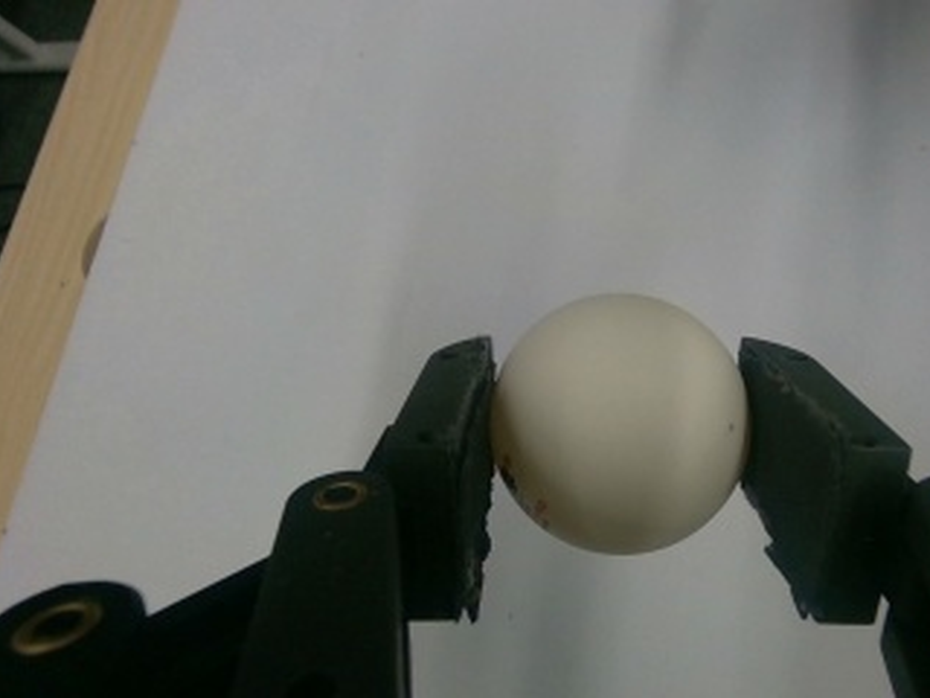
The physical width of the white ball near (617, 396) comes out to 3.4 cm.
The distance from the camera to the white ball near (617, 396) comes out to 7.7 cm.
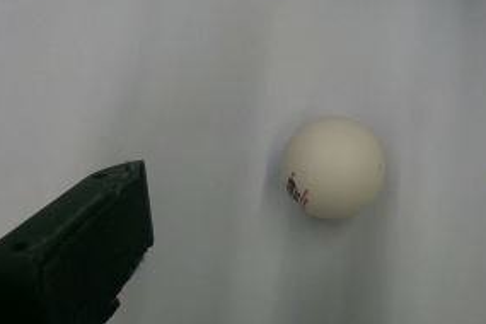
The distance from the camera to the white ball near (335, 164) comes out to 13.3 cm.
